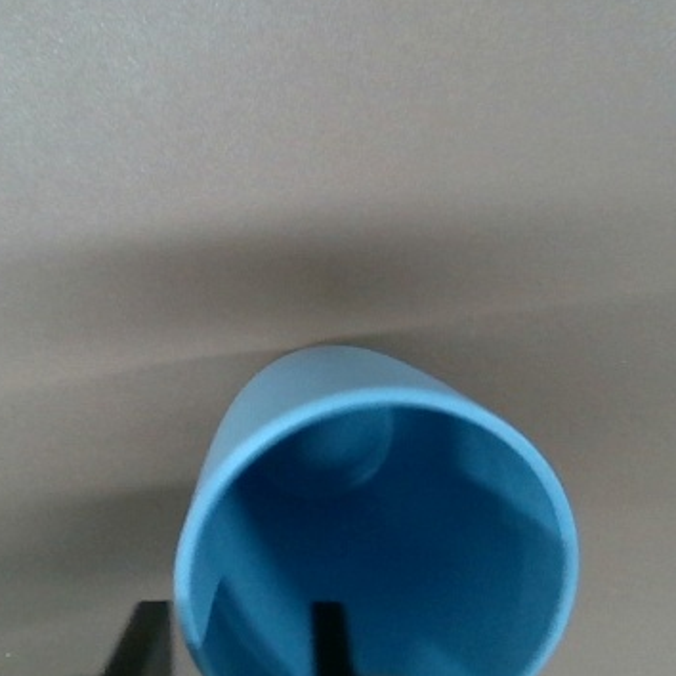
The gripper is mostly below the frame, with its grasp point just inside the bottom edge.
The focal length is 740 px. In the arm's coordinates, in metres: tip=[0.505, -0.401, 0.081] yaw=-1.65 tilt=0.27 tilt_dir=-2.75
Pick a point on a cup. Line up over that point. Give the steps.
Cup: pixel (394, 529)
Going straight down, the gripper lands at: (238, 645)
Error right in the image ≈ 0.046 m
Error up in the image ≈ 0.002 m
Image right, in the arm's axes = (cos(yaw), sin(yaw)) = (cos(-1.65), sin(-1.65)) = (-0.079, -0.997)
Image up, in the arm's axes = (-sin(yaw), cos(yaw)) = (0.997, -0.079)
Move = error right · image right + error up · image up = 0.046 · (-0.079, -0.997) + 0.002 · (0.997, -0.079) = (-0.002, -0.046) m
Goal = tip + move = (0.505, -0.401) + (-0.002, -0.046) = (0.503, -0.447) m
Length of the move = √((-0.002)² + (-0.046)²) = 0.046 m
Already lined up (within 0.02 m)? 0.046 ≥ 0.02, so no
